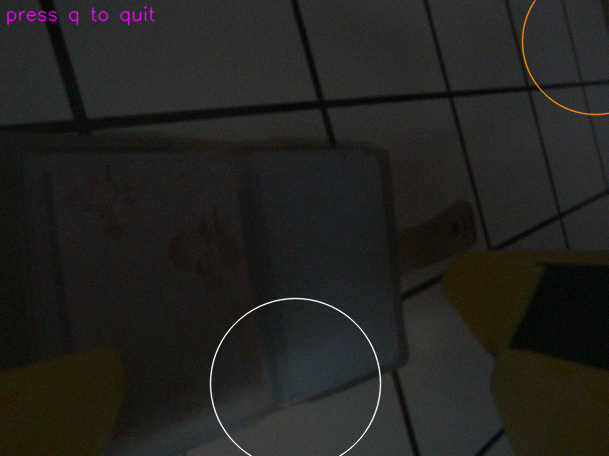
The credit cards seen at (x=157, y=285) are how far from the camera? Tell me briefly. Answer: Roughly 12 cm from the viewpoint.
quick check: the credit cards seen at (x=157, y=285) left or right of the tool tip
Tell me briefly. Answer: left
